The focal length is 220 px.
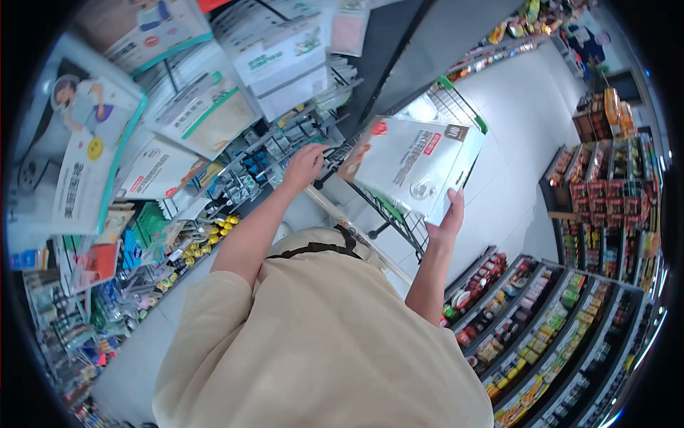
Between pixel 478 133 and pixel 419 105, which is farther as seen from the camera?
pixel 419 105

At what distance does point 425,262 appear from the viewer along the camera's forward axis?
437mm

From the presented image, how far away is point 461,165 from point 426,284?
0.813 ft

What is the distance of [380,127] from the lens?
47.8 centimetres

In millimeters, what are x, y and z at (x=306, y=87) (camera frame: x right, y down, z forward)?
(-87, -310, 438)

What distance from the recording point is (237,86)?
0.341 metres

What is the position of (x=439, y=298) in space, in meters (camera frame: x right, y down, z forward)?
(0.205, 0.168, 0.417)

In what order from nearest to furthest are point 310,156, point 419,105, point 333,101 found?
point 310,156 → point 333,101 → point 419,105

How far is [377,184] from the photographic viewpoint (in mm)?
416

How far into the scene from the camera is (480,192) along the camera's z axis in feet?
5.567

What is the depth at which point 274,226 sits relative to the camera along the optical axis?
0.435 metres

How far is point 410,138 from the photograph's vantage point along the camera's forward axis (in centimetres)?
40.7

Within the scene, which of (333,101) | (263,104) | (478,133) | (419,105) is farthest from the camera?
(419,105)

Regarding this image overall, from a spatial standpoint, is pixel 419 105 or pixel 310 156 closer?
pixel 310 156

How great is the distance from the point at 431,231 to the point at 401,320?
222 millimetres

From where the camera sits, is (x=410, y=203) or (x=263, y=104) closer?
(x=410, y=203)

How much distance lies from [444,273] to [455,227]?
10.3 cm

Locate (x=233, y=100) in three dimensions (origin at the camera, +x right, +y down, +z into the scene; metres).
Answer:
(-0.235, -0.255, 0.376)

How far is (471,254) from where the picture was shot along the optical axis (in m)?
1.709

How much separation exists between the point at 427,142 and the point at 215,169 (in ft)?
2.335

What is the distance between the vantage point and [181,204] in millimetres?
615

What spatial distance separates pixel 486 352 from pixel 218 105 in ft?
5.442

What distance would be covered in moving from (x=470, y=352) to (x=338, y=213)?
1.242 meters
